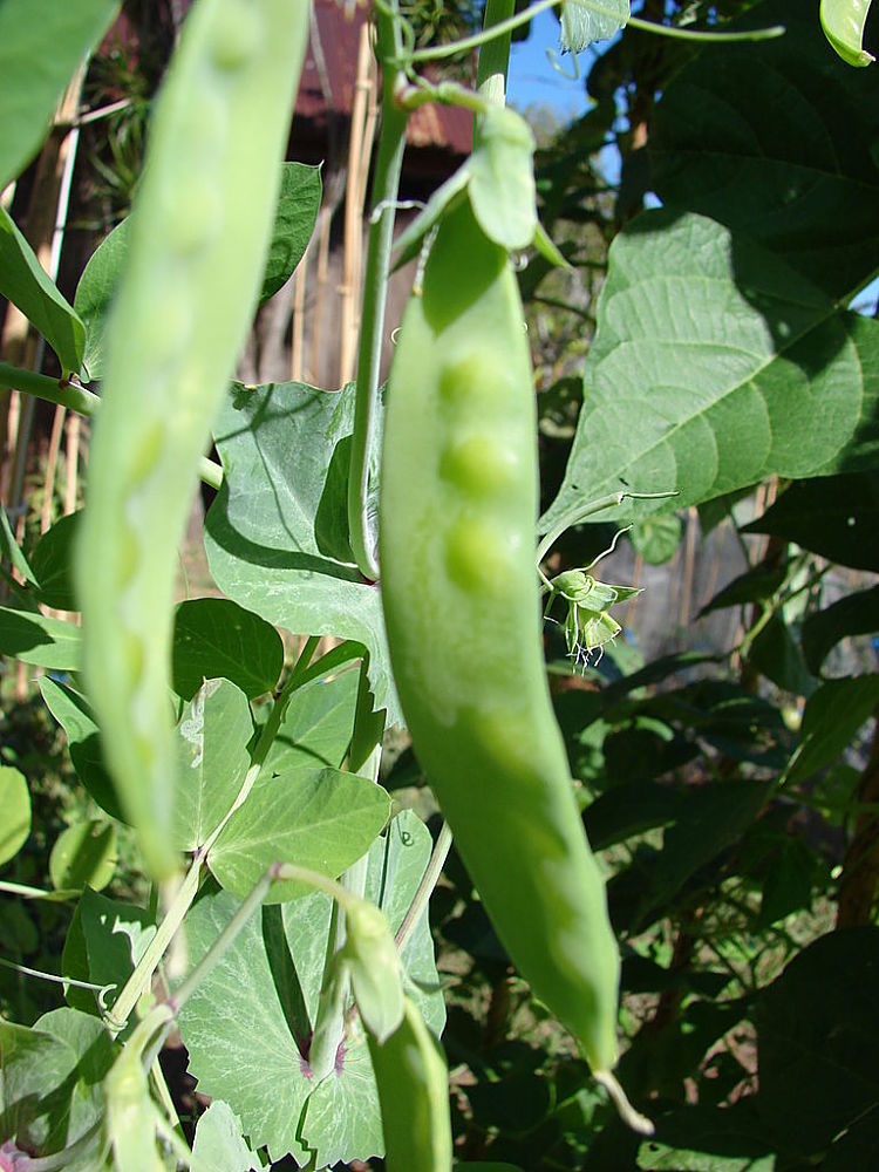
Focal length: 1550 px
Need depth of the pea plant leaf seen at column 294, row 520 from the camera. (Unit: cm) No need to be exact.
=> Approximately 21 centimetres.
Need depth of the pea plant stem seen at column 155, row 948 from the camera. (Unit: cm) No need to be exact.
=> Approximately 20 centimetres.
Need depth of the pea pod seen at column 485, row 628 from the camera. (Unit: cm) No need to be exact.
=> Approximately 15 centimetres.
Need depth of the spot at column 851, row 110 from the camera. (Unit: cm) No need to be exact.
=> Approximately 28 centimetres.
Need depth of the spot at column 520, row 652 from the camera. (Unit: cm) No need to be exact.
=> Approximately 15 centimetres.
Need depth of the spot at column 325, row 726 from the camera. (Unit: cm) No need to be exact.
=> Approximately 23 centimetres.
